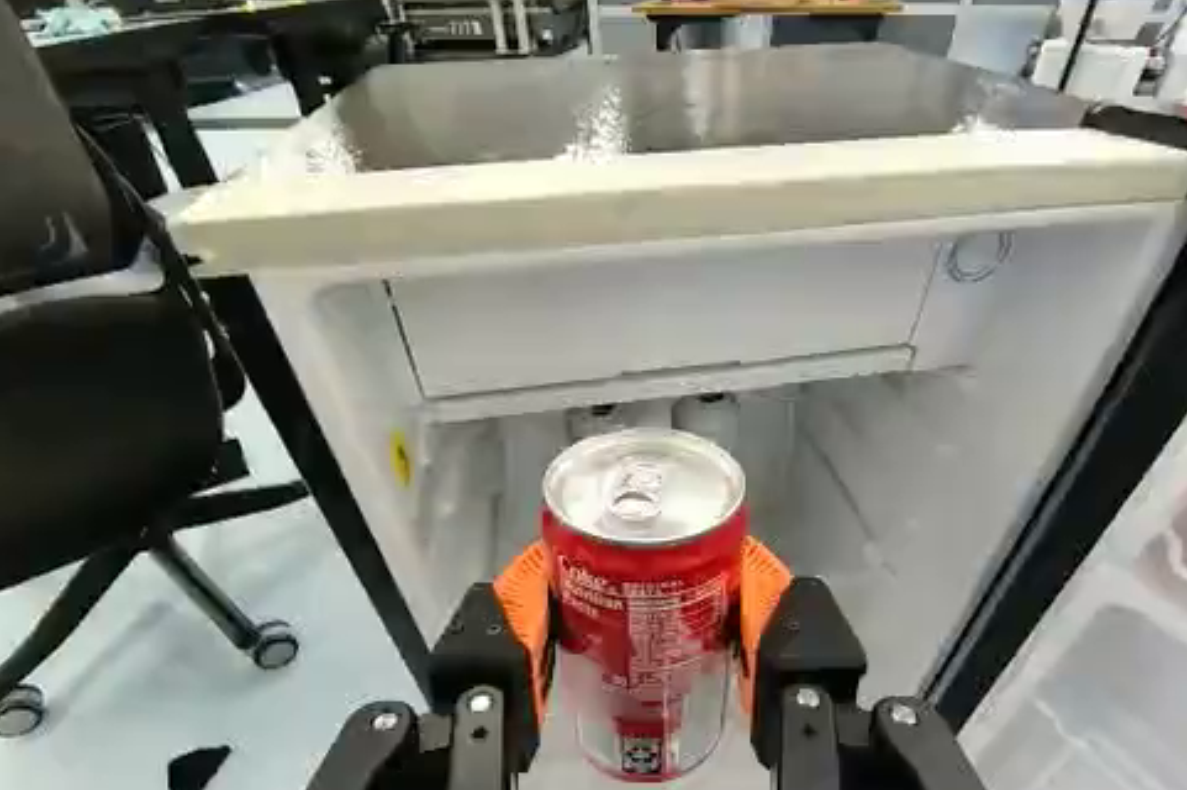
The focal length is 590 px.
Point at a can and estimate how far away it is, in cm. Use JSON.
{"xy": [647, 517], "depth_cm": 15.7}
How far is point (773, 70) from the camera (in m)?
0.43
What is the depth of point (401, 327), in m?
0.28
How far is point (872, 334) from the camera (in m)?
0.33
